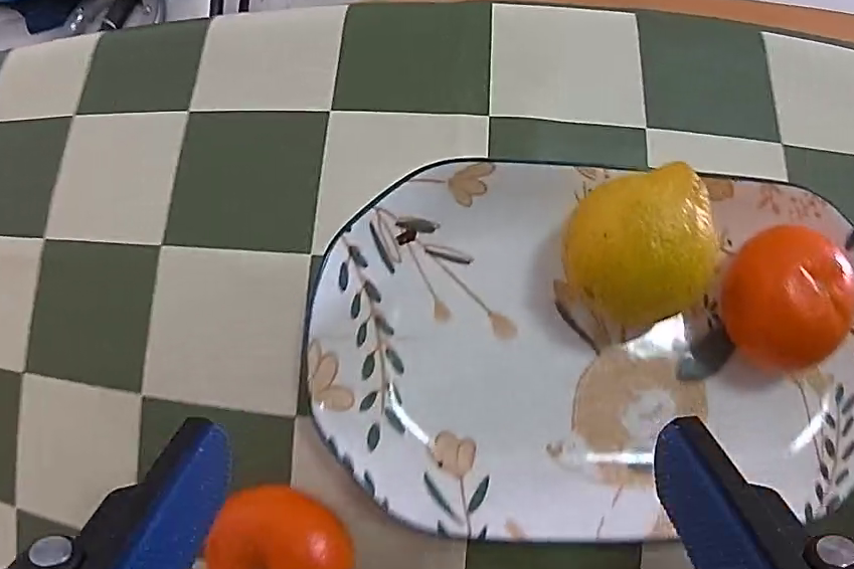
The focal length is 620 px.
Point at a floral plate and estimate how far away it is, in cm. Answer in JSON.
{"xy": [476, 398], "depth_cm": 25.4}
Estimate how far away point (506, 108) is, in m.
0.30
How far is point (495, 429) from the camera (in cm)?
25.0
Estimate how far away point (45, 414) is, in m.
0.26
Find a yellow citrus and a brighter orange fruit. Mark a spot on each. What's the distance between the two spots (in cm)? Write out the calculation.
Yellow citrus: pixel (638, 239), depth ≈ 21.6 cm
Brighter orange fruit: pixel (789, 294), depth ≈ 21.3 cm
Gap across the image ≈ 6.8 cm
Depth gap = 21.6 - 21.3 = 0.3 cm
Total distance = √(gap across the image² + depth gap²) = √(6.8² + 0.3²) = 6.8 cm
